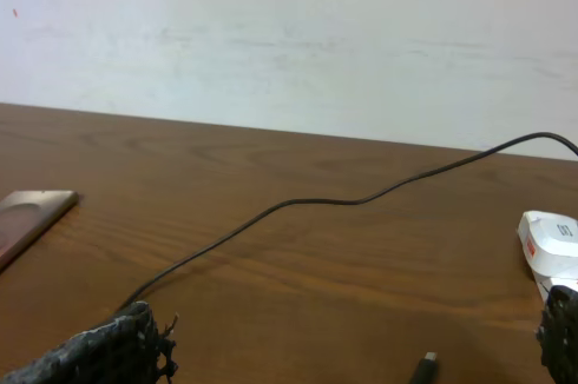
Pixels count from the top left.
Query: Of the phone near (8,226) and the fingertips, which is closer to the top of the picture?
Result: The phone near (8,226) is closer to the top edge than the fingertips.
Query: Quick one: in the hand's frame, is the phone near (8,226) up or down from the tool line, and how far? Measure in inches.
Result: The gripper should go 4.8 in down.
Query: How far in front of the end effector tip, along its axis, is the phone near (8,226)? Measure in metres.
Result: Around 0.260 m forward.
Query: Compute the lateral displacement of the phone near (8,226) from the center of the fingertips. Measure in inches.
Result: Maybe 13.3 in left.
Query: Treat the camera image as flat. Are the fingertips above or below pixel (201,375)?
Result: The fingertips appear above pixel (201,375) in the camera image.
